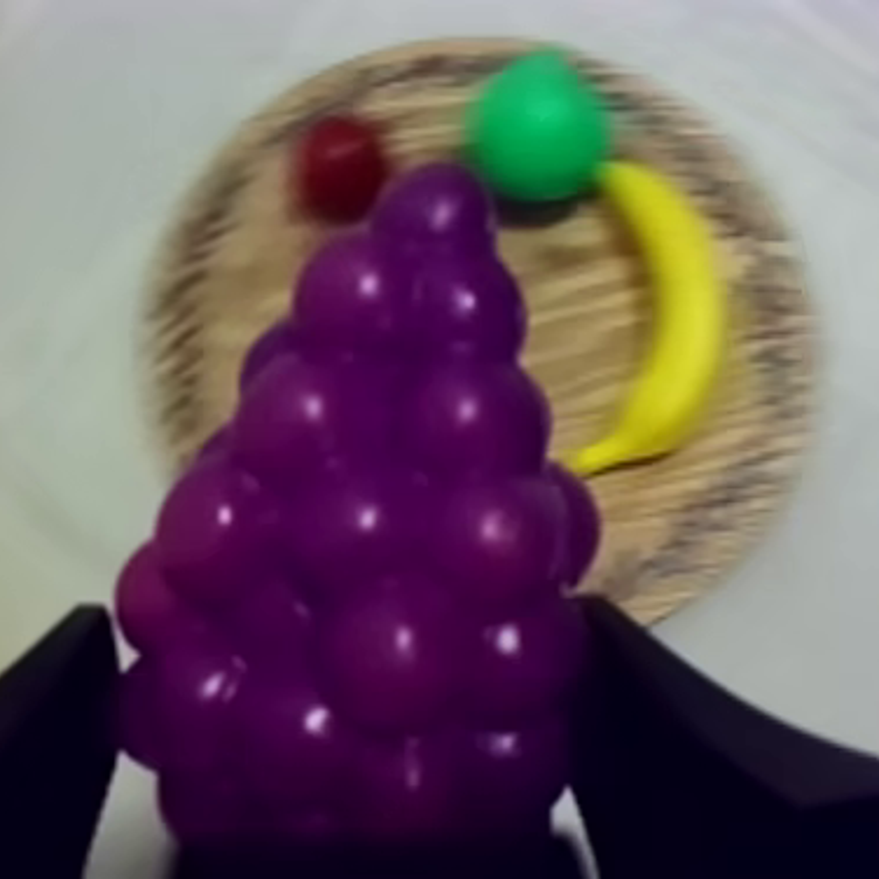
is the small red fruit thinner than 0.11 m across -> Yep.
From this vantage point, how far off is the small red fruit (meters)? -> 0.416
